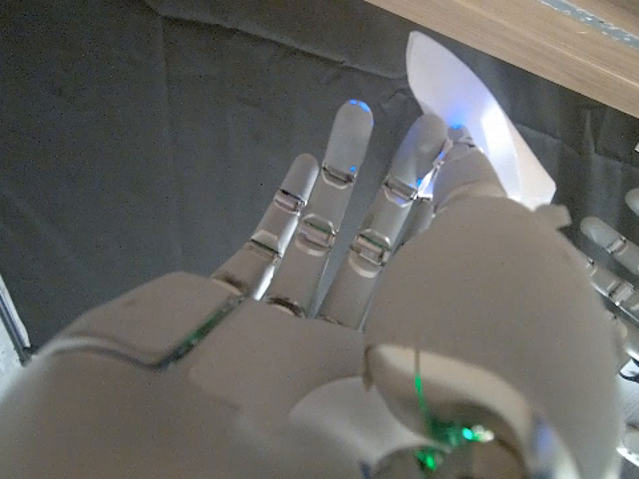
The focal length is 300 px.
Q: Could you estimate how far the surface at 183,120 is from the camera?
A: 53.6 cm
Q: the surface at 293,385 further from lens than the surface at 193,145
Return a boolean.
A: False
Q: Tell me the distance from the viewpoint to the surface at 244,43.
A: 48.0 cm
Q: What's the camera depth reading for the surface at 372,96?
A: 50.3 cm
Q: The surface at 52,197 is how far from the camera?
A: 62.6 cm
